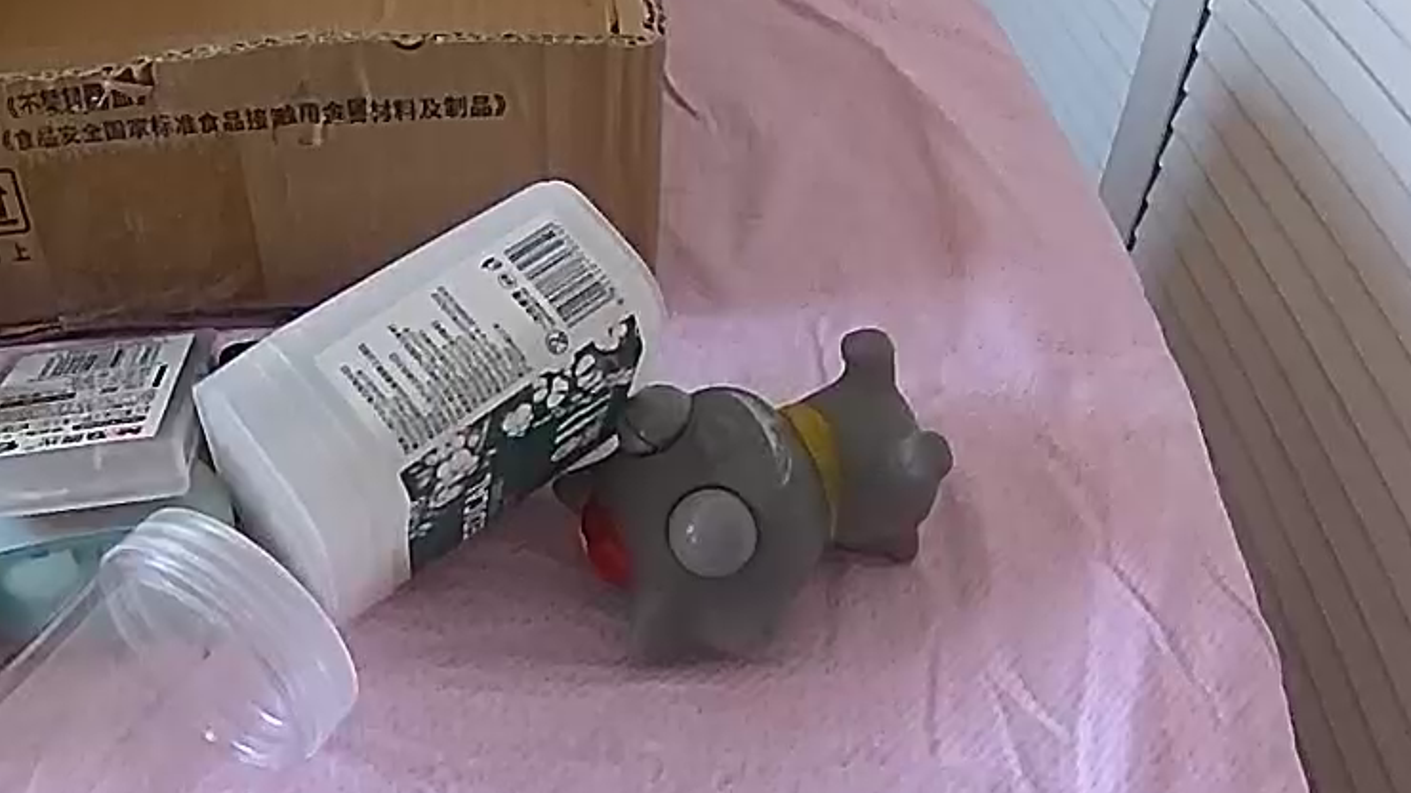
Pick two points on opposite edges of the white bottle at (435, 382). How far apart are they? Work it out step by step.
Physical size ≈ 5.2 cm
Opposite edges: (364, 280), (517, 499)
Size in pixels = √((517 - 364)² + (499 - 280)²) = 267 px
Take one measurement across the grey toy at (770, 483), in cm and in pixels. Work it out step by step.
Physical size ≈ 7.1 cm
Opposite edges: (597, 570), (911, 413)
Size in pixels = √((911 - 597)² + (570 - 413)²) = 351 px
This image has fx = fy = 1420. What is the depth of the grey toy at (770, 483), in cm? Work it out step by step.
Depth = focal length × physical size / size in pixels = 1420 × 7.1 / 351 = 28.7 cm
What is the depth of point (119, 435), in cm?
27.1
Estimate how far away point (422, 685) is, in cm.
28.1
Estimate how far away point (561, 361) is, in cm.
25.5
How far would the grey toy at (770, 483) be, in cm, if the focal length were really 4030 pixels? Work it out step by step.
Depth = focal length × physical size / size in pixels = 4030 × 7.1 / 351 = 81.5 cm
